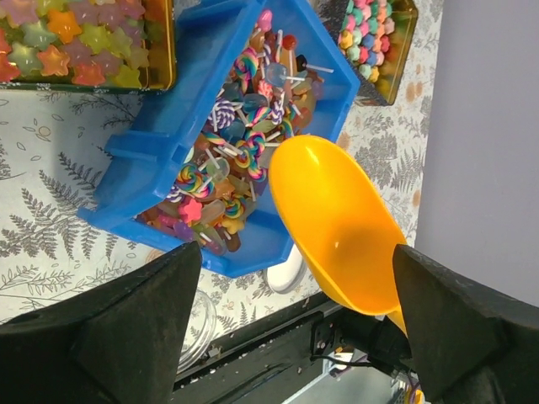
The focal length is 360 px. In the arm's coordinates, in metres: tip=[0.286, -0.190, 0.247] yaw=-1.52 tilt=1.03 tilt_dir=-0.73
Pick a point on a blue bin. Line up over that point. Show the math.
Blue bin: pixel (148, 151)
Spot straight below the gripper: (132, 202)
Offset right in the image ≈ 0.019 m
Offset up in the image ≈ 0.033 m
Image right, in the arm's axes = (cos(yaw), sin(yaw)) = (cos(-1.52), sin(-1.52)) = (0.051, -0.999)
Image up, in the arm's axes = (-sin(yaw), cos(yaw)) = (0.999, 0.051)
Move = offset right × image right + offset up × image up = 0.019 × (0.051, -0.999) + 0.033 × (0.999, 0.051) = (0.034, -0.017) m
Goal = tip + move = (0.286, -0.190) + (0.034, -0.017) = (0.320, -0.207) m
Distance to move = √(0.034² + (-0.017)²) = 0.038 m
Lined up already (within 0.02 m)? 0.038 ≥ 0.02, so no
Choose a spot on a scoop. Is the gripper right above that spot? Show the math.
Scoop: pixel (344, 231)
Spot straight below the gripper: (132, 202)
Offset right in the image ≈ 0.073 m
Offset up in the image ≈ -0.012 m
Image right, in the arm's axes = (cos(yaw), sin(yaw)) = (cos(-1.52), sin(-1.52)) = (0.051, -0.999)
Image up, in the arm's axes = (-sin(yaw), cos(yaw)) = (0.999, 0.051)
Move = offset right × image right + offset up × image up = 0.073 × (0.051, -0.999) + (-0.012) × (0.999, 0.051) = (-0.008, -0.074) m
Goal = tip + move = (0.286, -0.190) + (-0.008, -0.074) = (0.278, -0.264) m
Distance to move = √((-0.008)² + (-0.074)²) = 0.074 m
Lined up (within 0.02 m)? 0.074 ≥ 0.02, so no
